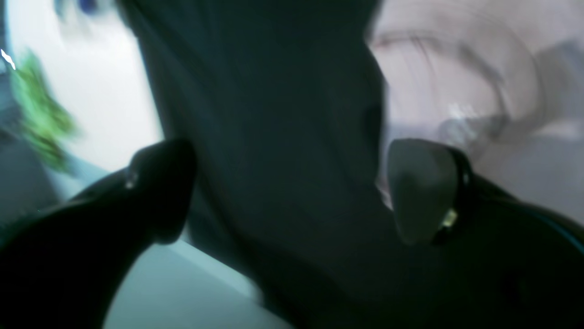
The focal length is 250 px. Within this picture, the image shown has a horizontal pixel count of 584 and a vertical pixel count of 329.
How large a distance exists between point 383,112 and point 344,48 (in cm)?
6.6

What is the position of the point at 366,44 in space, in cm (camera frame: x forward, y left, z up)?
(20.9, -5.9, 10.4)

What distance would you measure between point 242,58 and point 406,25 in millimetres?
172

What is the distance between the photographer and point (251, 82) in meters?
0.285

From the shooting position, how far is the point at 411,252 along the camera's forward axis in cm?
26.5

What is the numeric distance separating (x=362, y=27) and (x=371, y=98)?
2.34 inches

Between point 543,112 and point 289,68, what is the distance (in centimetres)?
20.9

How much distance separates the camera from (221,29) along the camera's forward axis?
0.921 ft

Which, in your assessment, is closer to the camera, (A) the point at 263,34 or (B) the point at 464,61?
(B) the point at 464,61

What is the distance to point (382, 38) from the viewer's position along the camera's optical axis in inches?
7.93

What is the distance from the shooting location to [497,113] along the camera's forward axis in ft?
0.605

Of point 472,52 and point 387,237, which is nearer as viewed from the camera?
point 472,52

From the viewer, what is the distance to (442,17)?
7.02 inches

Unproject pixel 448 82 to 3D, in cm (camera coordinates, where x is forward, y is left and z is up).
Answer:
(19.2, -11.8, 6.5)

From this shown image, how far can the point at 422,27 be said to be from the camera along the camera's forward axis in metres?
0.186

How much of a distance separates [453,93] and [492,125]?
0.039m

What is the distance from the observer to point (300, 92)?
0.259 metres

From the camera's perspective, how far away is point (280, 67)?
0.851ft

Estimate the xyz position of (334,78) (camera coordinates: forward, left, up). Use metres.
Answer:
(0.235, -0.035, 0.084)

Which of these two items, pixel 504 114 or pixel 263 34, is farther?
pixel 263 34

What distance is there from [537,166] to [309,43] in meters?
0.210
